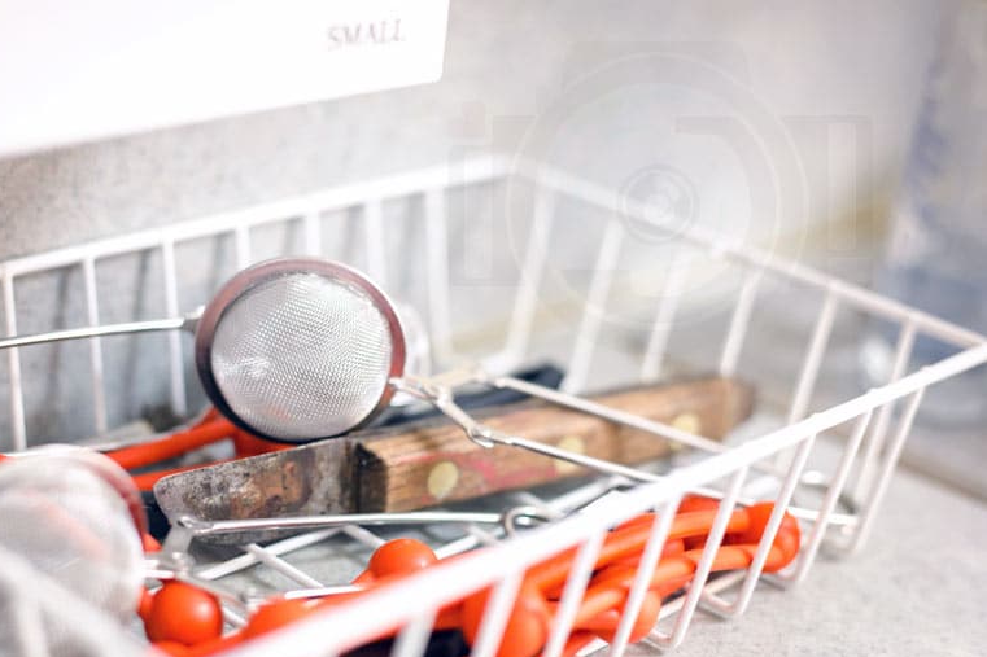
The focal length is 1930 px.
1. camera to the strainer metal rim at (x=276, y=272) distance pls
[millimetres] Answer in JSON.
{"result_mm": 466}
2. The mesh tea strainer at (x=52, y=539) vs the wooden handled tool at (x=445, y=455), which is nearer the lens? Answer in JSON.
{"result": "mesh tea strainer"}
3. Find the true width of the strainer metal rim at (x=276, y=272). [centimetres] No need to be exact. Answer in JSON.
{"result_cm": 5}
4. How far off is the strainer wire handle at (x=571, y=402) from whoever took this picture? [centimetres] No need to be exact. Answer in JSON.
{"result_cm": 50}
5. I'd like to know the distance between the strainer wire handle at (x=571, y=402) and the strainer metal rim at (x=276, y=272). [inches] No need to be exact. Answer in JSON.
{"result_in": 3}
